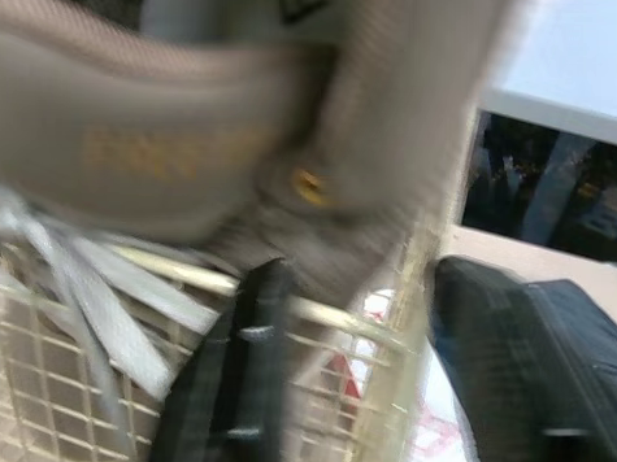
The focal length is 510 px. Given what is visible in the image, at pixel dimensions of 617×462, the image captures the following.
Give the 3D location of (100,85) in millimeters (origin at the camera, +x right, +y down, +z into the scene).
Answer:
(-28, -19, 66)

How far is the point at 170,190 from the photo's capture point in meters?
0.09

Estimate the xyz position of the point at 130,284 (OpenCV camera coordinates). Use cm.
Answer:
(-3.3, 1.0, 9.4)

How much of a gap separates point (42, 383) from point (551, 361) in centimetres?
14.5

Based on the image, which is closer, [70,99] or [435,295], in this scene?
[70,99]

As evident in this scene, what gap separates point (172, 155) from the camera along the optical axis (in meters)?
0.08

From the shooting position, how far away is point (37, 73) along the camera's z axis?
65 mm

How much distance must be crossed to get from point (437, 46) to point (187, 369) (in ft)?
0.18

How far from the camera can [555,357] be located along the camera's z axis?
0.07 m

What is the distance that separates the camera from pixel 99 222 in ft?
0.31

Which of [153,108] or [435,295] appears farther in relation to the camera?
[435,295]

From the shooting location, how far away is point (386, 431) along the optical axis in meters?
0.11

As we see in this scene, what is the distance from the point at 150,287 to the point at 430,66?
0.206ft

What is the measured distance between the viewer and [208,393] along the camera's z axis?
0.214 feet

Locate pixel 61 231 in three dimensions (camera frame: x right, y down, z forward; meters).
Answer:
(-0.047, 0.000, 0.095)

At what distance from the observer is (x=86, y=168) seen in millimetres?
79

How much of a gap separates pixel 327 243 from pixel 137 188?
0.117 feet

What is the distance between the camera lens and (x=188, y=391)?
6.6cm

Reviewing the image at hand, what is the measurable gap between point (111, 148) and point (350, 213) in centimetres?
4.2

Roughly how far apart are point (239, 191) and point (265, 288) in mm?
21
